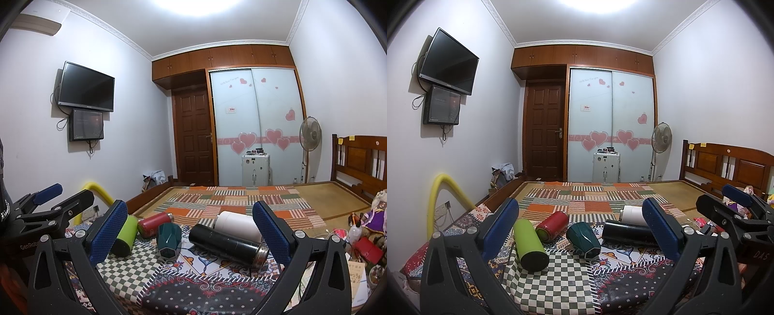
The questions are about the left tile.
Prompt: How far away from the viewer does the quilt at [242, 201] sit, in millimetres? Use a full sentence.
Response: The quilt at [242, 201] has a depth from the camera of 1090 millimetres.

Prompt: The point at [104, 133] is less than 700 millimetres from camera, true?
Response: no

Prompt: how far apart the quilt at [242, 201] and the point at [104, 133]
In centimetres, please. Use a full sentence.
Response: The quilt at [242, 201] and the point at [104, 133] sit about 155.1 centimetres from each other.

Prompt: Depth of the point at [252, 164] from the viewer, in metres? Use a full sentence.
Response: The z-distance from the camera to the point at [252, 164] is 1.799 metres.

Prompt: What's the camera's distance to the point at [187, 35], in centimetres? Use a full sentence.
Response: In this image, the depth of the point at [187, 35] is roughly 173.2 centimetres.

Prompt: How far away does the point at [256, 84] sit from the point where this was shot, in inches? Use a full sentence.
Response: The camera sees the point at [256, 84] at a depth of 76.8 inches.

